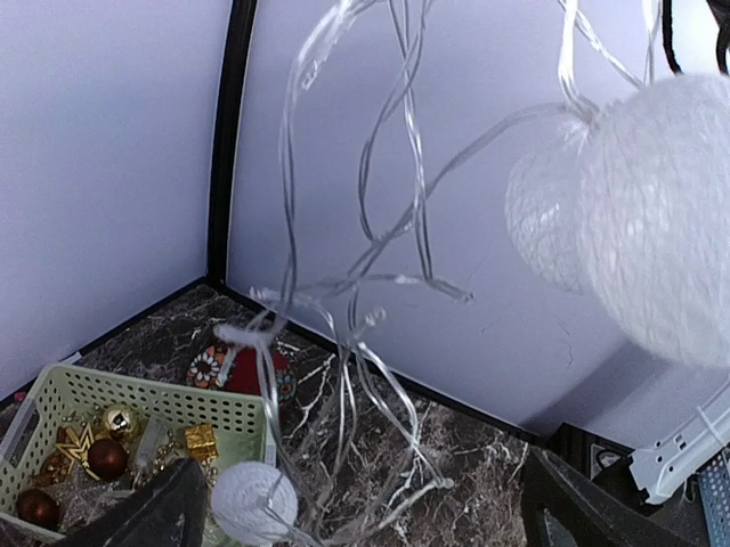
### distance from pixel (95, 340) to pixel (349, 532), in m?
Straight line: 0.488 m.

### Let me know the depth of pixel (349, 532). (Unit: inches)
Roughly 14.8 in.

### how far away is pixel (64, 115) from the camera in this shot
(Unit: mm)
It's roughly 367 mm from the lens.

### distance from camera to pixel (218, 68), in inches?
That's 22.5 in.

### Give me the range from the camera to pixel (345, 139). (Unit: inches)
22.2 in, roughly.

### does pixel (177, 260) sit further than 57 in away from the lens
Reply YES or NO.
NO

